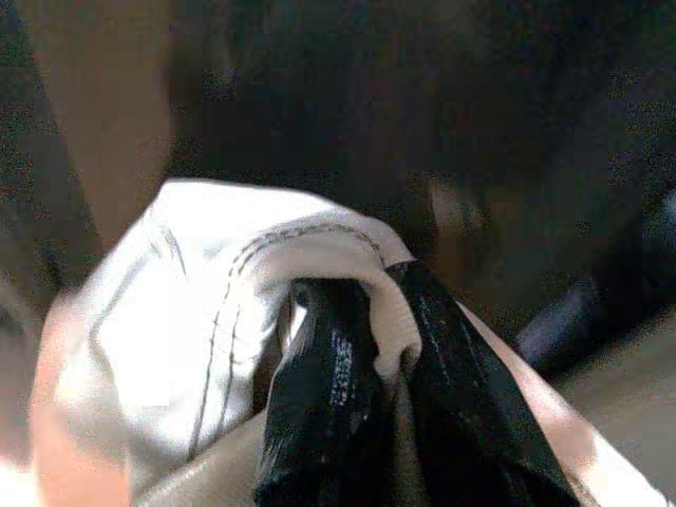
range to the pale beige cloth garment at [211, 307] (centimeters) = 9
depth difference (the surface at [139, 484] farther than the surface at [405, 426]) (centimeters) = 2
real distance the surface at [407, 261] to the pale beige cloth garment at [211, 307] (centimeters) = 4
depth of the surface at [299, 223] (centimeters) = 9
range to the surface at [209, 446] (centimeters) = 9
